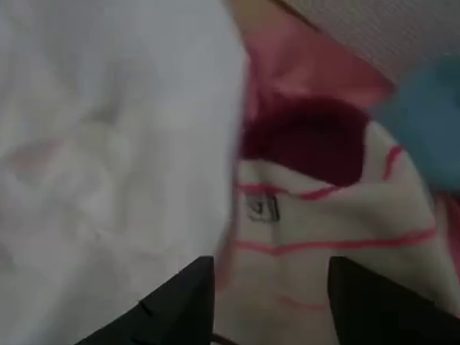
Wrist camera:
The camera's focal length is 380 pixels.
Q: If this photo were printed as a transparency, would the white garment @ <53, 102> appear on the left or right when viewed face-down?
A: Right.
Q: Which way should a virtual pan shift the view, right or left, so that the white garment @ <53, 102> drifts toward the centre?
A: Left.
